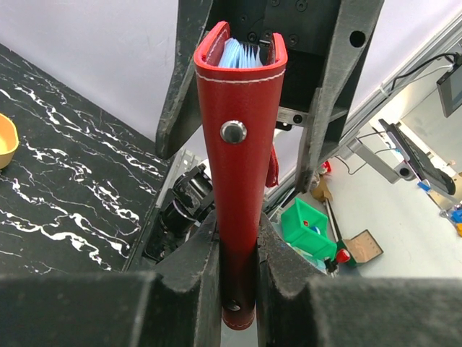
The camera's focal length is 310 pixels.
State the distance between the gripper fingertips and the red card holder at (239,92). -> 0.083 m.
